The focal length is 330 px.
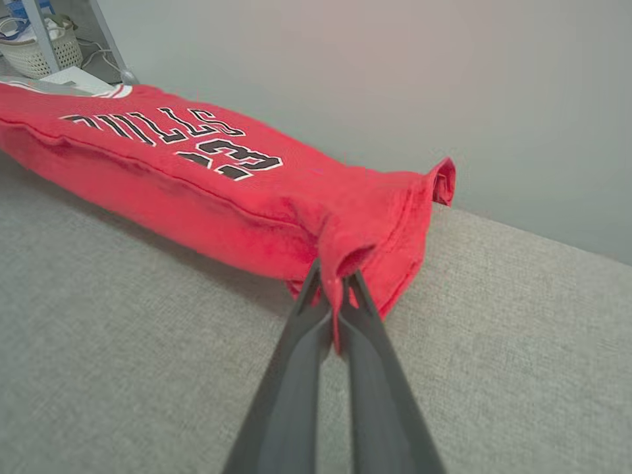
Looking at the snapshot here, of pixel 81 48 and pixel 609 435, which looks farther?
pixel 81 48

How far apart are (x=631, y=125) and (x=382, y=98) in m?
0.26

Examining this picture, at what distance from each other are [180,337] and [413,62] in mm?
362

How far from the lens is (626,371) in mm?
166

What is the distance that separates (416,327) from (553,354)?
0.246ft

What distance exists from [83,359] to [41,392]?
0.02 m

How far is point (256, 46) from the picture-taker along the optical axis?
45.3cm

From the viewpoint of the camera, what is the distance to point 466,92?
1.163ft

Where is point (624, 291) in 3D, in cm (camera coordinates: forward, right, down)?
(20.3, 20.3, 3.6)

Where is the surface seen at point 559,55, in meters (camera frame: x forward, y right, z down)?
(0.292, 0.229, -0.171)

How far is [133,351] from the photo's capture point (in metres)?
0.17

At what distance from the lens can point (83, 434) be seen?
0.474 feet

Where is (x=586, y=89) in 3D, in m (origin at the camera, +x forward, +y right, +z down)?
(0.300, 0.263, -0.143)

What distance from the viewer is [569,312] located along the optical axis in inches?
7.48

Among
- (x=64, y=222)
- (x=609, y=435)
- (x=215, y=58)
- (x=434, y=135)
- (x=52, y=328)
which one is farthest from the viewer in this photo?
(x=215, y=58)

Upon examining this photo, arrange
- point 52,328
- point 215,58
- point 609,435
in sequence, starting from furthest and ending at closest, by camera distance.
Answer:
point 215,58 > point 52,328 > point 609,435

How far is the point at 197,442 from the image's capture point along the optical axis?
0.466 feet

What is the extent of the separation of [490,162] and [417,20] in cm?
18.5

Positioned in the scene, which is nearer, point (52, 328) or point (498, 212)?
point (52, 328)

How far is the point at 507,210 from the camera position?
0.42 m

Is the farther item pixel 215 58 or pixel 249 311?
pixel 215 58

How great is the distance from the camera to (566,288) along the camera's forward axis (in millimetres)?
202
